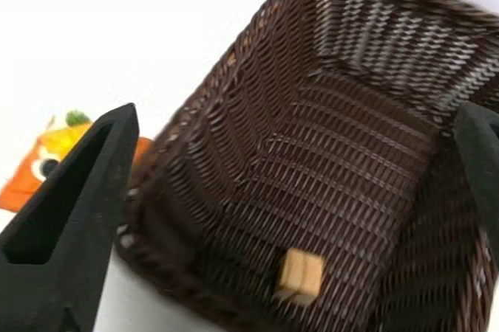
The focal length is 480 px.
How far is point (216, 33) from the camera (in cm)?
48.5
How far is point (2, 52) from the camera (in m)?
0.428
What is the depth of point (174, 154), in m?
0.287
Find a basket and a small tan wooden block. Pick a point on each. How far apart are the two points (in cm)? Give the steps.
Basket: at (300, 158), depth ≈ 40.8 cm
Small tan wooden block: at (300, 274), depth ≈ 33.5 cm
Offset across the image ≈ 7.9 cm
Depth offset = 40.8 - 33.5 = 7.3 cm
Straight-line distance = sqrt(offset across the image^2 + depth offset^2) = sqrt(7.9^2 + 7.3^2) = 10.8 cm
